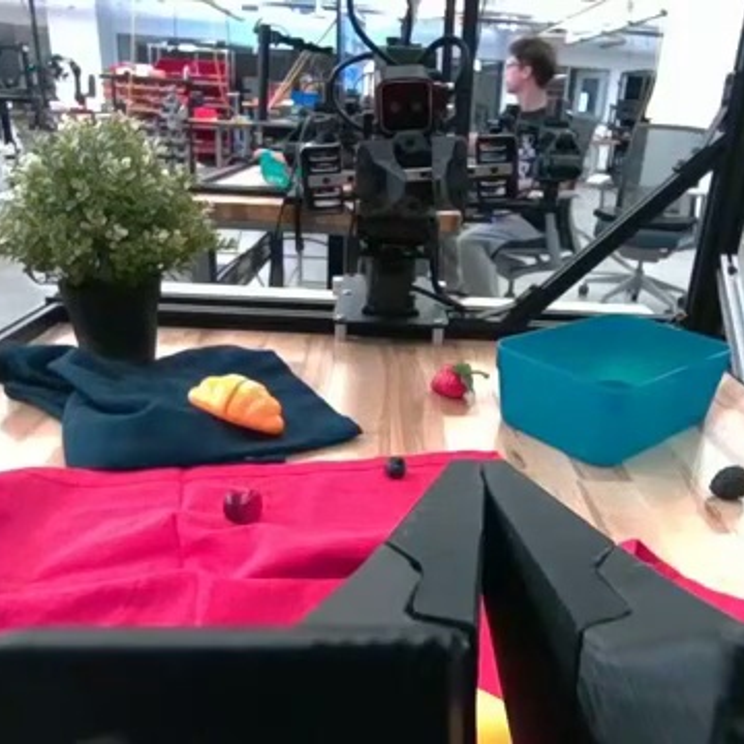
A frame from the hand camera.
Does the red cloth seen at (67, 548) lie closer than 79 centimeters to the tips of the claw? yes
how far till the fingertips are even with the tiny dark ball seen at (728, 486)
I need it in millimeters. Around 318 millimeters forward.
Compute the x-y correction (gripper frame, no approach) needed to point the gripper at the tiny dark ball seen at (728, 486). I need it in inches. Shift 7.8 inches right and 6.9 inches down.
